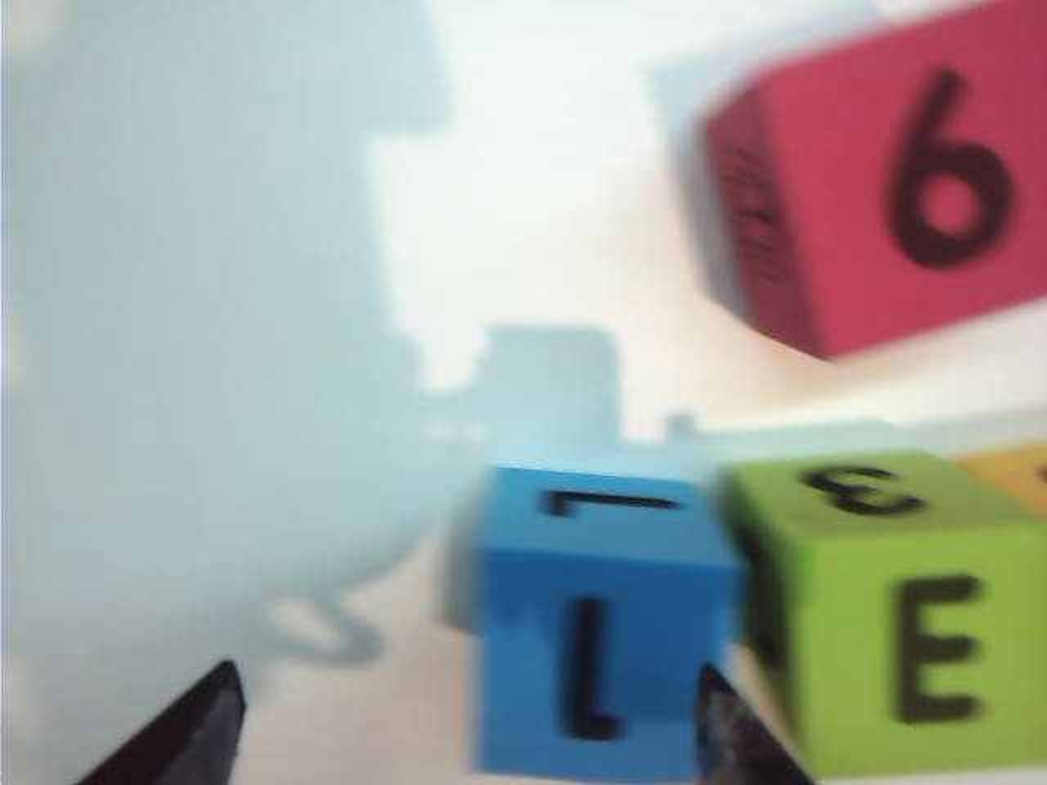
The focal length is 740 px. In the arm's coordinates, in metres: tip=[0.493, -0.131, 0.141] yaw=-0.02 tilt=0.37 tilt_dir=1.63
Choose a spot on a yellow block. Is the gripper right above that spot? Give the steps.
Yellow block: at (1016, 470)
Spot straight below the gripper: (493, 574)
Error right in the picture ≈ 0.118 m
Error up in the picture ≈ 0.013 m
Picture right, in the arm's axes = (cos(yaw), sin(yaw)) = (cos(-0.02), sin(-0.02)) = (1.000, -0.020)
Picture up, in the arm's axes = (-sin(yaw), cos(yaw)) = (0.020, 1.000)
Move = error right × picture right + error up × picture up = 0.118 × (1.000, -0.020) + 0.013 × (0.020, 1.000) = (0.118, 0.011) m
New position = tip + move = (0.493, -0.131) + (0.118, 0.011) = (0.611, -0.120) m
Length of the move = √(0.118² + 0.011²) = 0.119 m
Lined up (within 0.02 m)? 0.119 ≥ 0.02, so no
